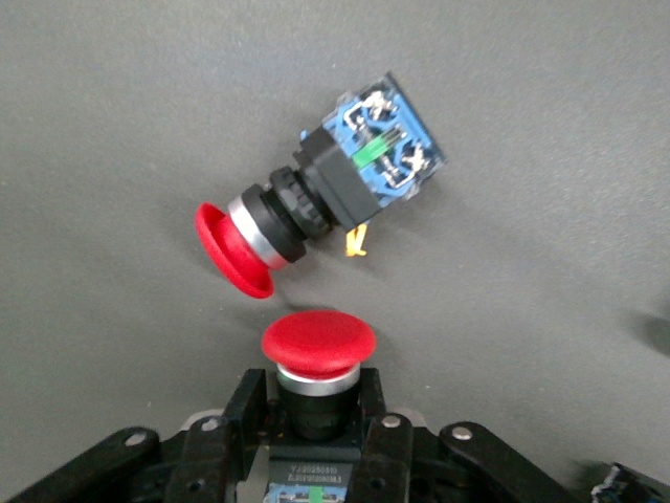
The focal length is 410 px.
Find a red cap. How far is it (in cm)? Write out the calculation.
Position in the image: (228, 250)
Opposite edges: (198, 209), (266, 297)
Apparent size = √((266 - 198)² + (297 - 209)²) = 111 px
Physical size ≈ 3.6 cm
Distance = focal length × physical size / apparent size = 410 × 3.6 / 111 = 13.3 cm
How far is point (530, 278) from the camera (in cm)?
15.6
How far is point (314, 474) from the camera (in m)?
0.134
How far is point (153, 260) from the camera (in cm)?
16.3
